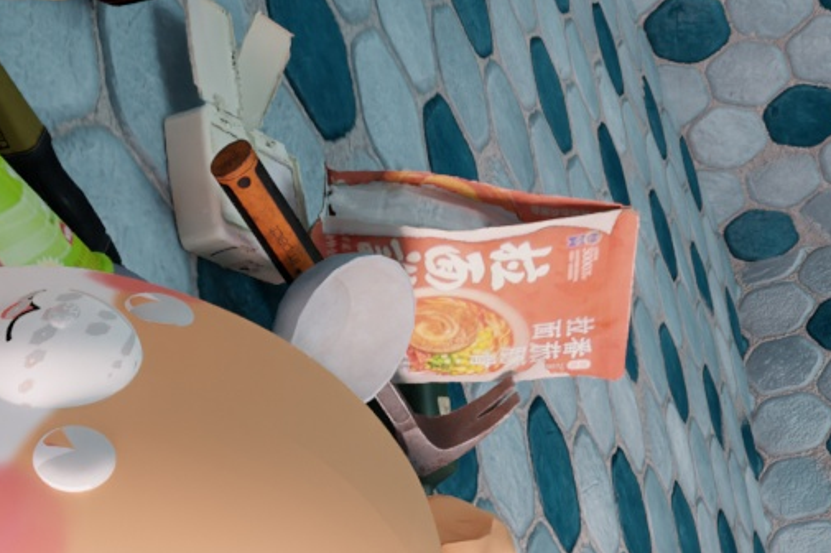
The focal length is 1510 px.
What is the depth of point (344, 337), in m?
0.924
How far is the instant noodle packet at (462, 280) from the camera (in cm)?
106.4
